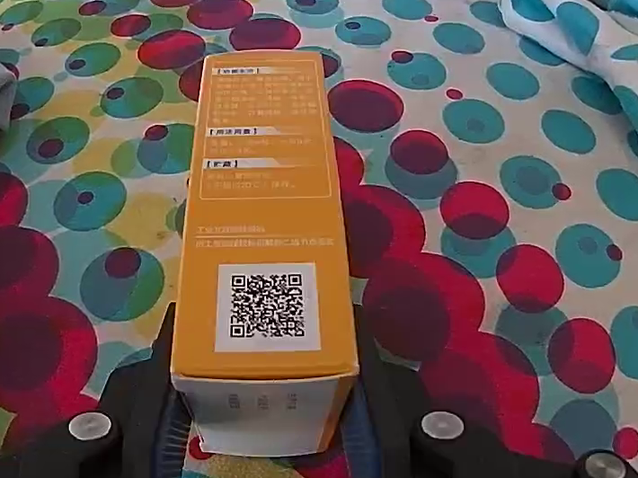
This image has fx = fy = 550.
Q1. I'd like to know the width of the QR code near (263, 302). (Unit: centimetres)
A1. ~1.7 centimetres.

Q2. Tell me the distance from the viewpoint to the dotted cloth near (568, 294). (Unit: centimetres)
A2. ~14.4 centimetres.

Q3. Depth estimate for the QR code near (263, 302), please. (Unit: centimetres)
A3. ~9.2 centimetres.

